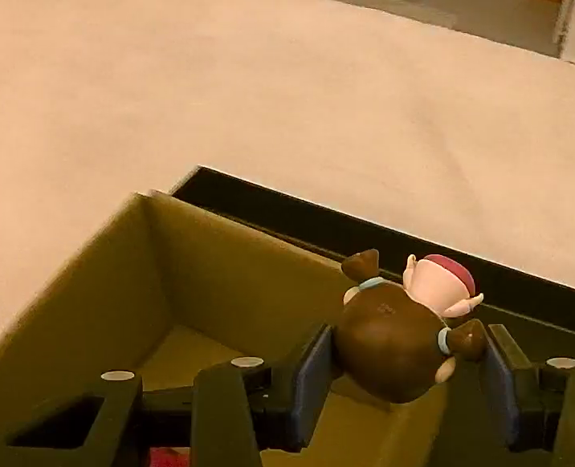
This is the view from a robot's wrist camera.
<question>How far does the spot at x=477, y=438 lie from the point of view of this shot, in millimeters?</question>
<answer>274 mm</answer>
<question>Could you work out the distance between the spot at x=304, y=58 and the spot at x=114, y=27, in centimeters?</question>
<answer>23 cm</answer>
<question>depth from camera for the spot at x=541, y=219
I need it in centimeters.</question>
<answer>40 cm</answer>
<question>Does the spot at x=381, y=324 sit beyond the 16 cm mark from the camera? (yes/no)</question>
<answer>No</answer>
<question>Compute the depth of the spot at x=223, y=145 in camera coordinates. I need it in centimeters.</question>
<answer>46 cm</answer>
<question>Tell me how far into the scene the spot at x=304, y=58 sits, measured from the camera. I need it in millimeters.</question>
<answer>570 mm</answer>
